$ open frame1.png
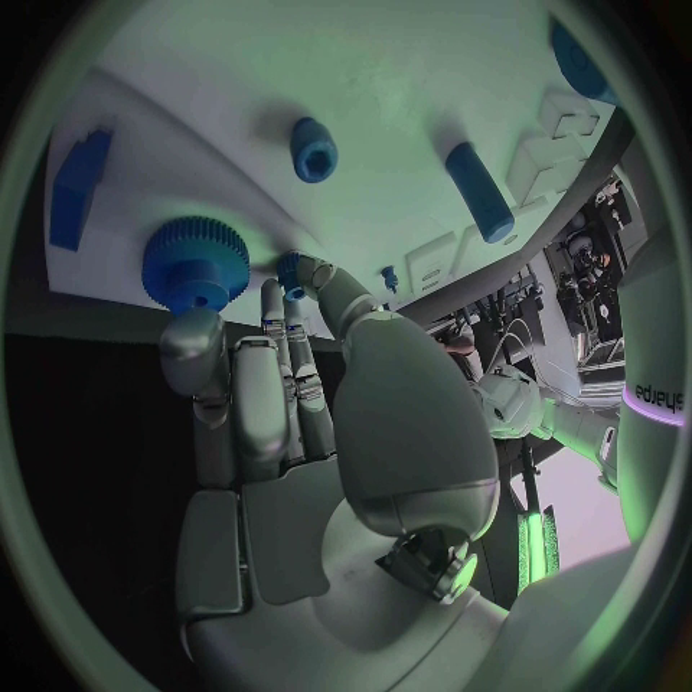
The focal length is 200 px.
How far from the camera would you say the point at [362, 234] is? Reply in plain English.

Roughly 4.5 in from the viewpoint.

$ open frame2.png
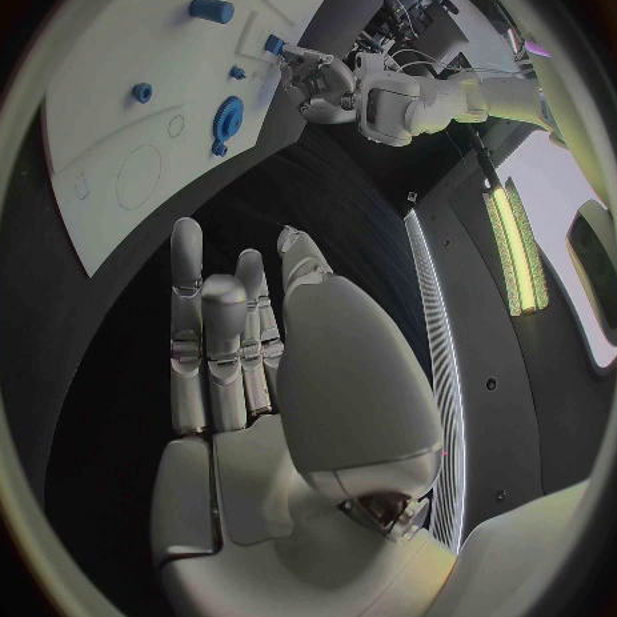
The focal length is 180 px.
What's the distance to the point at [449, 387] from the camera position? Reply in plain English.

45.2 in.

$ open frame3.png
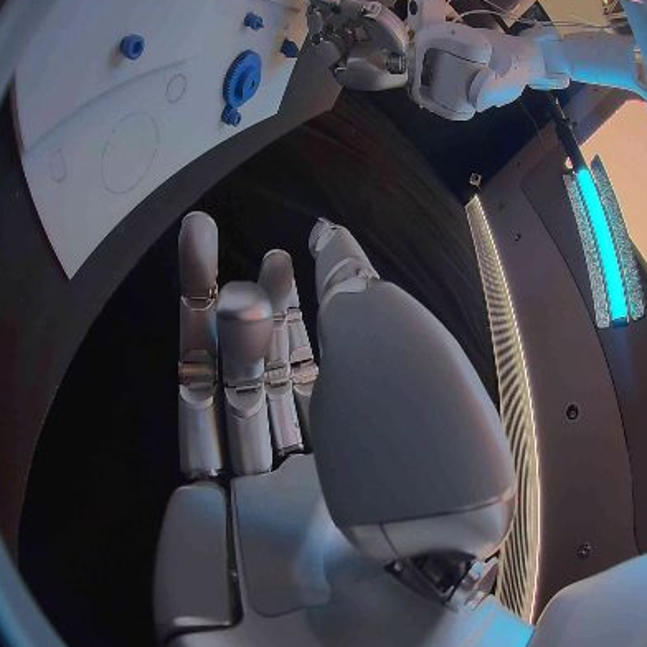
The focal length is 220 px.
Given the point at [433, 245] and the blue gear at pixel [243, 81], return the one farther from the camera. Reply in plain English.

The point at [433, 245] sits farther back.

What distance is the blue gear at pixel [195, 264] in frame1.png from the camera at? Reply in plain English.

The camera is 2.9 in from the blue gear at pixel [195, 264] in frame1.png.

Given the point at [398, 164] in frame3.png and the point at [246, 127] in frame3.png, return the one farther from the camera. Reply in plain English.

The point at [398, 164] in frame3.png is further away.

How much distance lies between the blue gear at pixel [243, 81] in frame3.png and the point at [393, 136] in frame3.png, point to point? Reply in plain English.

Around 92.8 in, point to point.

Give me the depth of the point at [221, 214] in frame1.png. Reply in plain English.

Estimated at 2.9 in.

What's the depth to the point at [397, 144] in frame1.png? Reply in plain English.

Roughly 2.4 in.

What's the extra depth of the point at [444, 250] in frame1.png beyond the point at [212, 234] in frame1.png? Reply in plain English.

3.6 in behind.

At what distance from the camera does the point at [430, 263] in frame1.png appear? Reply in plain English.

Roughly 7.1 in from the viewpoint.

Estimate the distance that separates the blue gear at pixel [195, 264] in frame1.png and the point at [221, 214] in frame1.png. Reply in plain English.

Around 0.9 in.

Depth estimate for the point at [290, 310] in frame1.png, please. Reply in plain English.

That's 5.6 in.

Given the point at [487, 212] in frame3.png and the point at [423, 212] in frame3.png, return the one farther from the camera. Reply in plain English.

The point at [487, 212] in frame3.png is the farther one.

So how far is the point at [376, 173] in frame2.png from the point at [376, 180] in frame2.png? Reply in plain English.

About 3.4 in, straight-line.

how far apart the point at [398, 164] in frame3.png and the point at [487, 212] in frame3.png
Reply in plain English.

It comes to 53.2 in.

